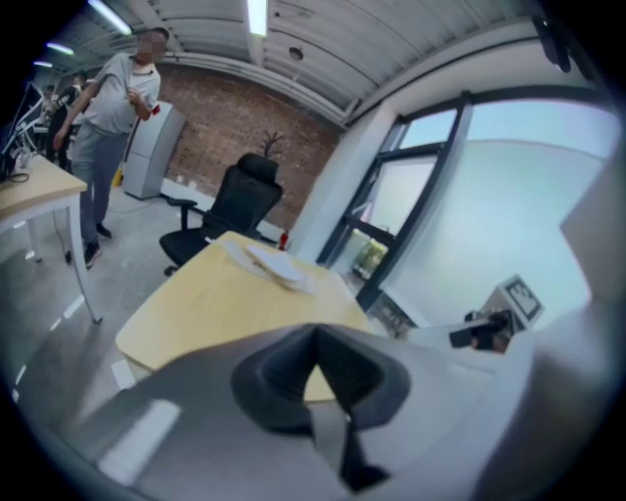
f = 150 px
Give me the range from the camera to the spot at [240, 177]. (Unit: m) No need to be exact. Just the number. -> 1.0
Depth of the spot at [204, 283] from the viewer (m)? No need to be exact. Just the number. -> 0.3
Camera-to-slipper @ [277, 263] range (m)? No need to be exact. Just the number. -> 0.5
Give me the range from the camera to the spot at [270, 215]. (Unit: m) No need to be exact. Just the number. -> 2.6
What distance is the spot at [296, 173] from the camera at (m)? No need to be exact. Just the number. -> 2.4
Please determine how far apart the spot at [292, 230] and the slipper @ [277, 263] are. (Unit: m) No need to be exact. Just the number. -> 2.2
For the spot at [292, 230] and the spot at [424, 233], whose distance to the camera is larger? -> spot at [292, 230]
